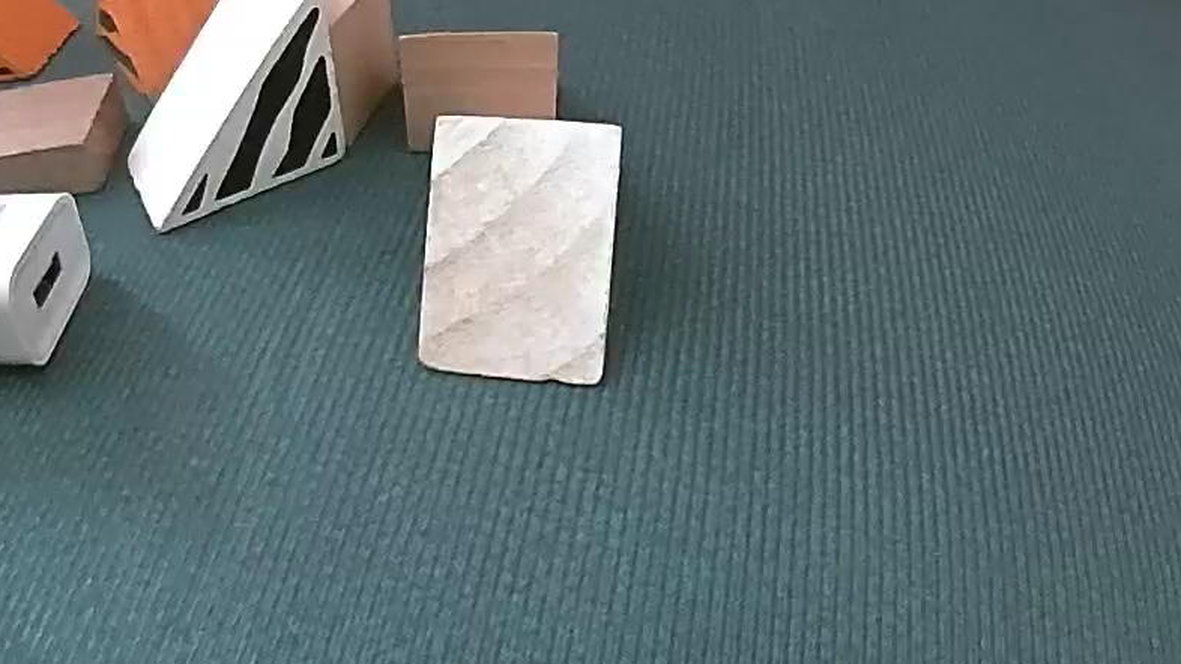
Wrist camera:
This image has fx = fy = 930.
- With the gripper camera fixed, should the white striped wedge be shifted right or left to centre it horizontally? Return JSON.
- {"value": "right"}
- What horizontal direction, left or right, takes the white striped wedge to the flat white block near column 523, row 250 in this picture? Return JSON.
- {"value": "right"}
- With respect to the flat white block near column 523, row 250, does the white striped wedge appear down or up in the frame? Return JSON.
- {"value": "up"}
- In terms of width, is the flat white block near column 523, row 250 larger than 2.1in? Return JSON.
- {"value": false}
